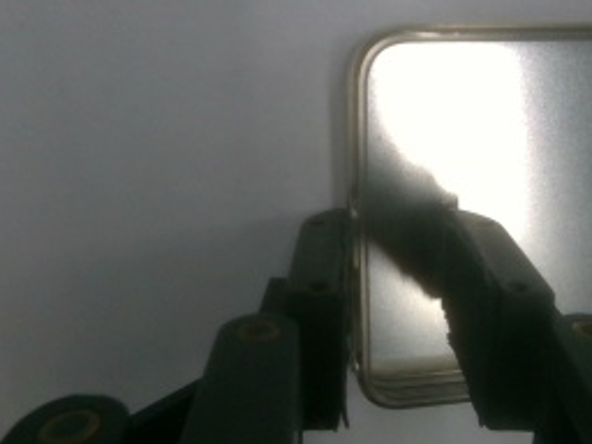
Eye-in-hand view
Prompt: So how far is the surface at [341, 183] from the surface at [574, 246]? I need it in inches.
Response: The estimated distance from the surface at [574, 246] to the surface at [341, 183] is 2.2 in.

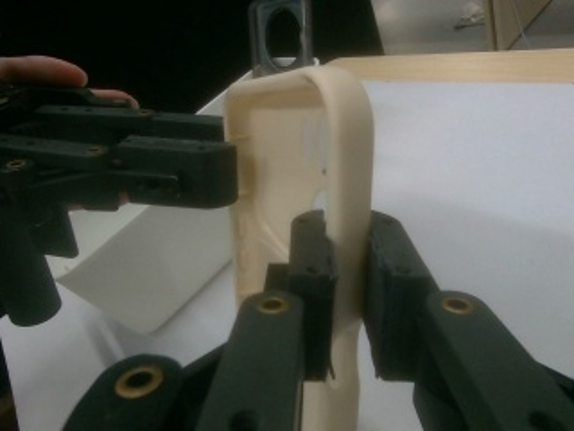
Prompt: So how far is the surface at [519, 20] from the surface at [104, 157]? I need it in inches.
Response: The estimated distance from the surface at [104, 157] to the surface at [519, 20] is 79.8 in.

